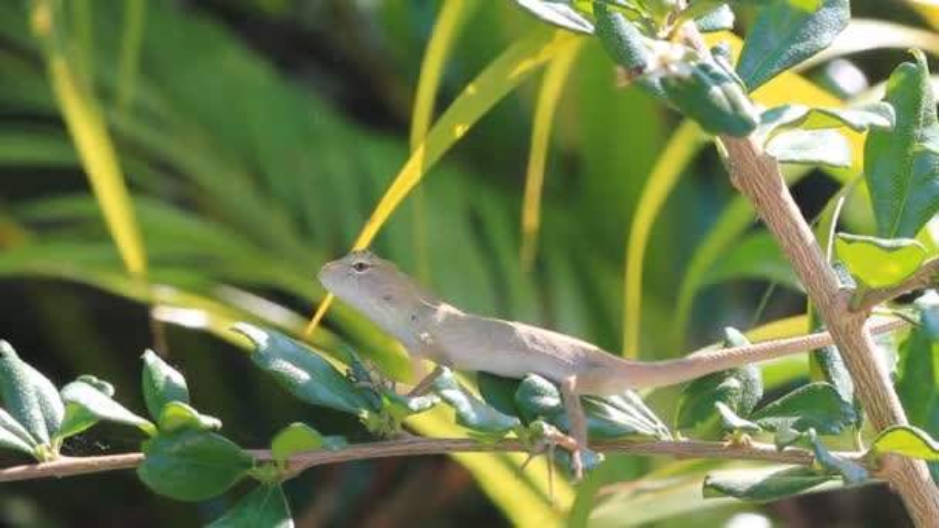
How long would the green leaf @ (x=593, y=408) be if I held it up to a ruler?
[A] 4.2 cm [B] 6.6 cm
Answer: [A] 4.2 cm
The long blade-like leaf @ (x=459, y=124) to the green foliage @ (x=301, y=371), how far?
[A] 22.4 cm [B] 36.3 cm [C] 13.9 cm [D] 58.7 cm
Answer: [C] 13.9 cm
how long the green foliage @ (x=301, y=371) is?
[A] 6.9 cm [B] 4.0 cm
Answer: [B] 4.0 cm
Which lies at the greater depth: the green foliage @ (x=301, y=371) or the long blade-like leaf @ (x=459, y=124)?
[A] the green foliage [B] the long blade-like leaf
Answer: [B] the long blade-like leaf
